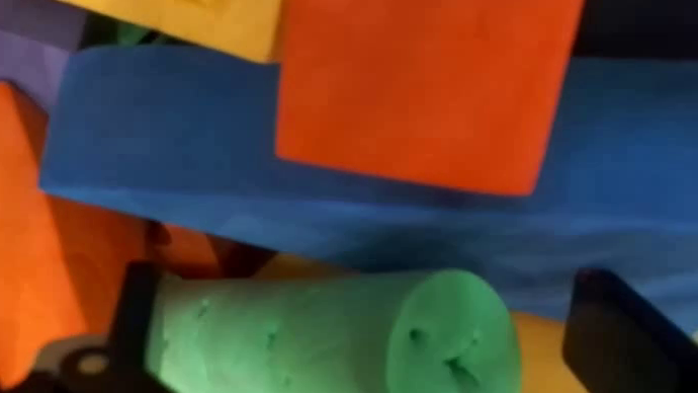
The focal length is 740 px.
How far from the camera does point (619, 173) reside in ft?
0.481

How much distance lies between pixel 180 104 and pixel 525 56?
0.246 feet

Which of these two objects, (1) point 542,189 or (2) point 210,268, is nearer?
(1) point 542,189

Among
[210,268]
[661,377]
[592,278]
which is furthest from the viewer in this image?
[210,268]

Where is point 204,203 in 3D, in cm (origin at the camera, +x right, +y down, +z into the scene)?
(-2.8, 0.1, 14.4)

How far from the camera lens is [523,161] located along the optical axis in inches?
4.22

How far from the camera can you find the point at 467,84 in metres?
0.104

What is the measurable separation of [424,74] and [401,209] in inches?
1.65

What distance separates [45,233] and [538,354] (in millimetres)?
130

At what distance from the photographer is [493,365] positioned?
0.154m

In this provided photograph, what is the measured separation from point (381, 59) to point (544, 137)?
24 millimetres

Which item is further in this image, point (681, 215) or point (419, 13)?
point (681, 215)

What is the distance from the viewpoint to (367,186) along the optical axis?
0.466 ft

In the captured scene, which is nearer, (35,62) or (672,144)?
(672,144)

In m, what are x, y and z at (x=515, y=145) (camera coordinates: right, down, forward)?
(0.022, -0.007, 0.106)

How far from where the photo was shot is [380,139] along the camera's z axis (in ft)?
0.356

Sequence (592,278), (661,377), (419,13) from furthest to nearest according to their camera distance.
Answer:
(592,278) → (661,377) → (419,13)

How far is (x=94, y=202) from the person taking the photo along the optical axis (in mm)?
148

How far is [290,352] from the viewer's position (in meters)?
0.158

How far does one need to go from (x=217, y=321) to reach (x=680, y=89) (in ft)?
0.365

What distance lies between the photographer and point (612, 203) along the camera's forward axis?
14.4 cm

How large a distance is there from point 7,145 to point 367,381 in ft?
0.349

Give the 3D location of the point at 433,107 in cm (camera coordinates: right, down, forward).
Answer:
(1.1, -1.2, 10.6)
